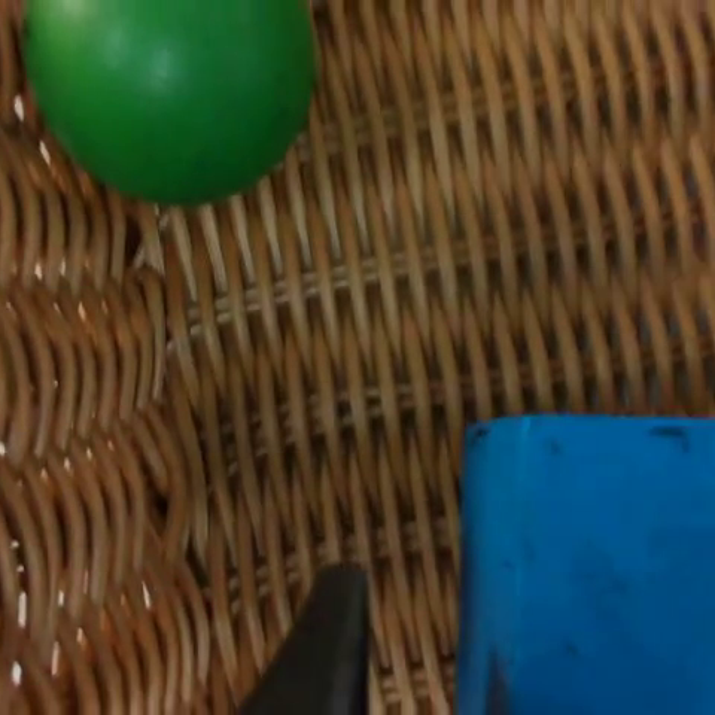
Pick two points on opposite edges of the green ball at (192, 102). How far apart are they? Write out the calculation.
Physical span ≈ 4.1 cm
Edge pixels: (36, 102), (309, 102)
Span in pixels = 309 - 36 = 273 px
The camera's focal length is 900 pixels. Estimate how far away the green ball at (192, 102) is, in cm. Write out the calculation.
Distance = focal length · physical span / span in pixels = 900 · 4.1 / 273 = 13.5 cm
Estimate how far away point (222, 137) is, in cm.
13.4
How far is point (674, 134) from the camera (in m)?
0.169
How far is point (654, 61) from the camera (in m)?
0.168
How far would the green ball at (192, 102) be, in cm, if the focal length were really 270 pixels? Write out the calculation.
Distance = focal length · physical span / span in pixels = 270 · 4.1 / 273 = 4.1 cm
